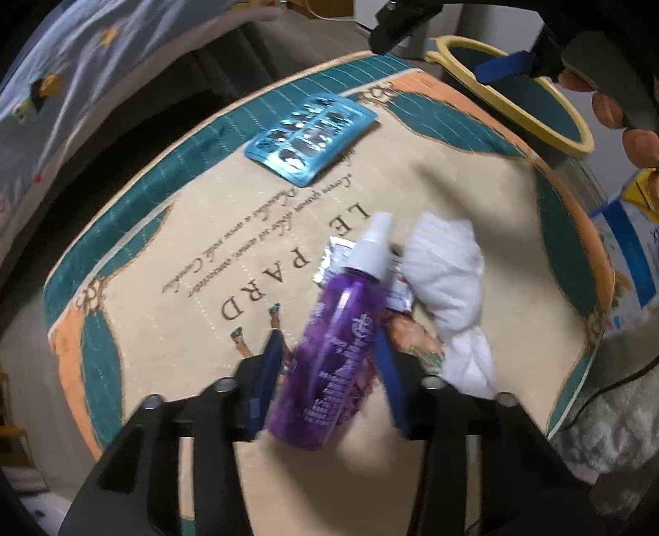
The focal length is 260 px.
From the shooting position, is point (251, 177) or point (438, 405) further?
point (251, 177)

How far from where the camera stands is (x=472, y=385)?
104 mm

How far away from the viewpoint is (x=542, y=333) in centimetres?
13.1

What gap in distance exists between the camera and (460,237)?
116 millimetres

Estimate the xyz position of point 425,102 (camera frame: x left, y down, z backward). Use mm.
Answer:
(-93, -162, -200)

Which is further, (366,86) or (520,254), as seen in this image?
(366,86)

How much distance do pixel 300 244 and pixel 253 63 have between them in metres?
0.437

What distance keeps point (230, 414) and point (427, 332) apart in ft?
0.376

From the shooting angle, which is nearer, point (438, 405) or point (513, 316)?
point (438, 405)

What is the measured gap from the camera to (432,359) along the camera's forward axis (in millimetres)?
133

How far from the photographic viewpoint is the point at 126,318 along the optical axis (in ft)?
0.463

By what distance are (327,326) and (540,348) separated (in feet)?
0.503

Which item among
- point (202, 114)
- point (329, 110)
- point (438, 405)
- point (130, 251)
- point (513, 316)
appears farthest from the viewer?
point (202, 114)

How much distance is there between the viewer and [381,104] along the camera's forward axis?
0.199 meters

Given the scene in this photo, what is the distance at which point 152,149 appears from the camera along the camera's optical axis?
1.663ft

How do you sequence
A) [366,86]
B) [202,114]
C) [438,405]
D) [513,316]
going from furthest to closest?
1. [202,114]
2. [366,86]
3. [513,316]
4. [438,405]

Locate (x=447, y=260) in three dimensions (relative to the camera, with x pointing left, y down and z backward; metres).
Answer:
(-0.056, -0.004, -0.113)

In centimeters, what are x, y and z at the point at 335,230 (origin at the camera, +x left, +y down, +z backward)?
(-0.4, -2.3, -16.0)

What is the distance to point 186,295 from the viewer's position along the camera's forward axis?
14.8cm

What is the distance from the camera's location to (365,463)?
0.373 feet

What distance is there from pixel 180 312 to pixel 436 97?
0.295 metres

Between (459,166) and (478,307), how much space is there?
124 millimetres

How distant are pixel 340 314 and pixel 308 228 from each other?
0.227 feet
